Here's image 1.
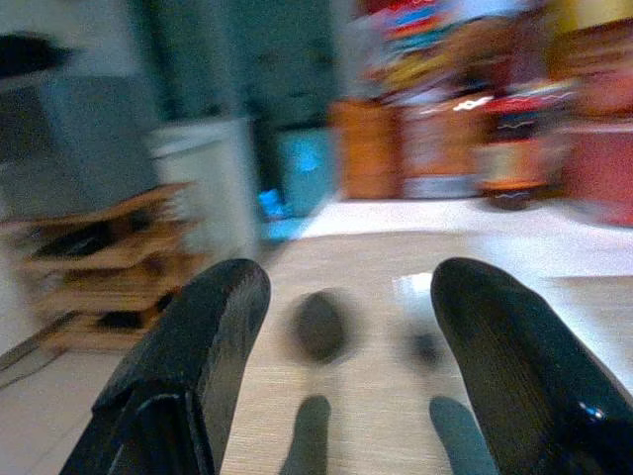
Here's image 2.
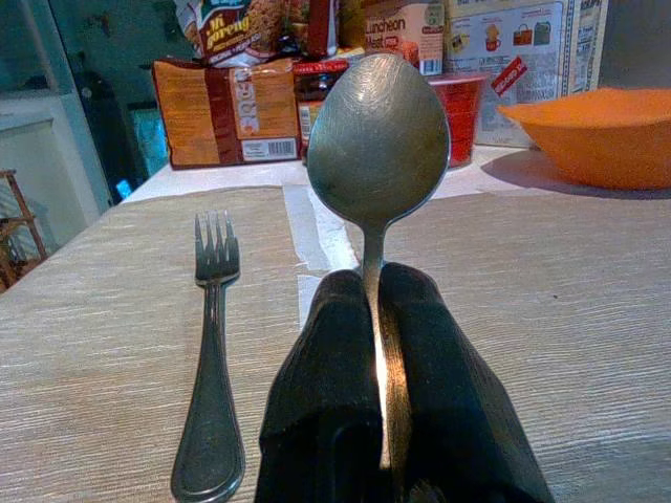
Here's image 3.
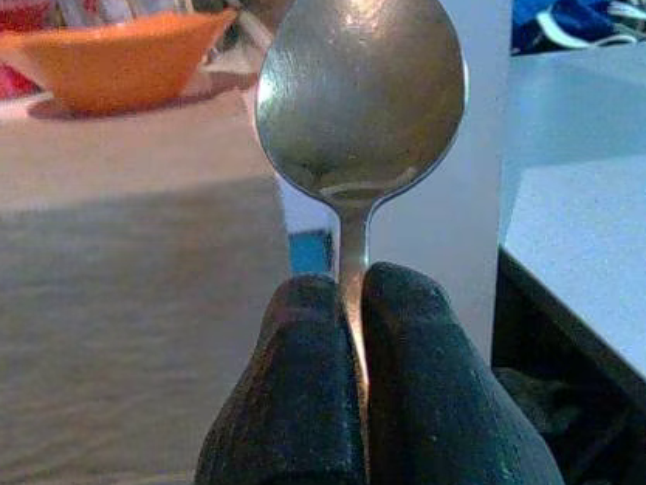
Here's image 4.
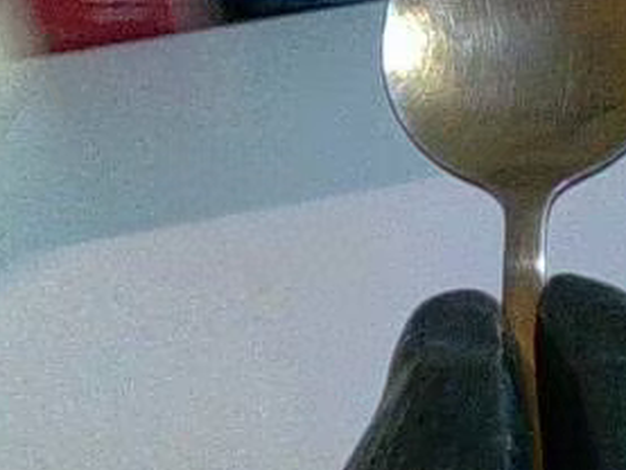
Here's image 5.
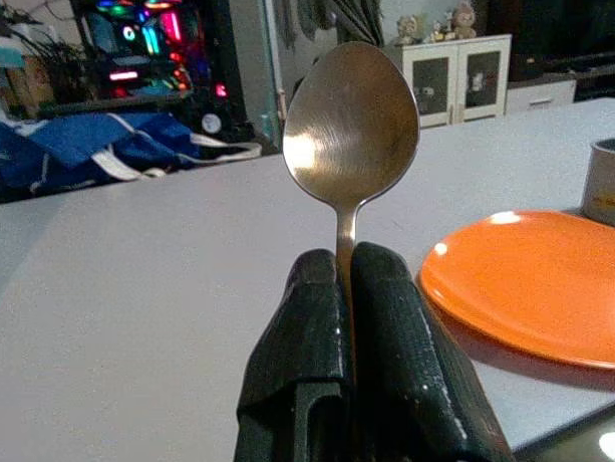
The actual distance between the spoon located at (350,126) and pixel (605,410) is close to 223 millimeters.
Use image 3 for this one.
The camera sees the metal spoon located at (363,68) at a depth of 122 millimeters.
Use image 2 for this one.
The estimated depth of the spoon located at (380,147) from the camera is 122 millimeters.
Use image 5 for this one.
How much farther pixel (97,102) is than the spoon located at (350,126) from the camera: 919 millimeters.
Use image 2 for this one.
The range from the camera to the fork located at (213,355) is 176 millimeters.
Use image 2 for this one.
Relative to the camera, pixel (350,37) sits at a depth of 489 millimeters.
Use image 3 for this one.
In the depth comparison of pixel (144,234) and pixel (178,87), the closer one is pixel (144,234).
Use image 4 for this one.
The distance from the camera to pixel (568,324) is 83 millimeters.
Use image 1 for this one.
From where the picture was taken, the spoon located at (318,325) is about 239 millimeters away.
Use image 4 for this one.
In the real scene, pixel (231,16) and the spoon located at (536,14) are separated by 816 millimeters, point to point.
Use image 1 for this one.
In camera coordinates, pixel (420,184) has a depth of 473 millimeters.
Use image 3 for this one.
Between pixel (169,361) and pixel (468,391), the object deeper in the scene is pixel (169,361).
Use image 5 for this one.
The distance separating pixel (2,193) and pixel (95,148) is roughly 204 millimeters.
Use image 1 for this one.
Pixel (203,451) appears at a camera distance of 63 millimeters.
